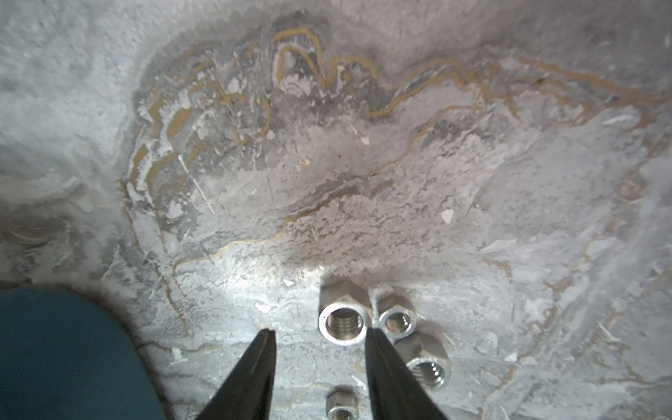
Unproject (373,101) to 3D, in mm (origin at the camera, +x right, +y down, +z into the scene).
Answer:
(19, -36, 87)

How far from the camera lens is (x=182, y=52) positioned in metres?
0.084

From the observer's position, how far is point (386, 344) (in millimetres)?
81

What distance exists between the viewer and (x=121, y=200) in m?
0.101

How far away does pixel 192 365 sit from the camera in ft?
0.422

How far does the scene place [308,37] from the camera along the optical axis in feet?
0.267

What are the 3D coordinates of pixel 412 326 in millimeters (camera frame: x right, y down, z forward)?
(41, 50, 107)

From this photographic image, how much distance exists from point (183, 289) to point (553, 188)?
0.168m

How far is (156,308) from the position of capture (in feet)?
0.387

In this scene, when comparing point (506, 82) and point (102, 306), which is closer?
point (506, 82)

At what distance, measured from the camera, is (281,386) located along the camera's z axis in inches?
5.17

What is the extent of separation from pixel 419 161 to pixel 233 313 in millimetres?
109

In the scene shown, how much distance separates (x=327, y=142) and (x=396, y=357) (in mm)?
73

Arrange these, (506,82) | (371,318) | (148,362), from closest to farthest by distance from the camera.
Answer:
(506,82)
(371,318)
(148,362)

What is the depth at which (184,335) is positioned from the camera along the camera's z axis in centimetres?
12.3

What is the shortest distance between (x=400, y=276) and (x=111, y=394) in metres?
0.136

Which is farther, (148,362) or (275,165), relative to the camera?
(148,362)
